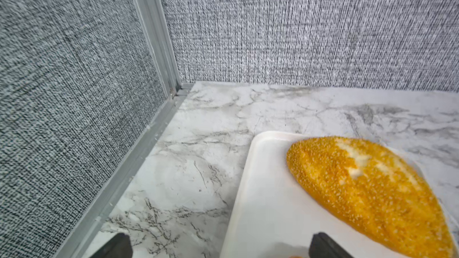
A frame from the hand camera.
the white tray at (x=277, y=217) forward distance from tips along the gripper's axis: 10.1 cm
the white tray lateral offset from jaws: Right by 7.4 cm
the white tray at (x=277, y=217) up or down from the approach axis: Down
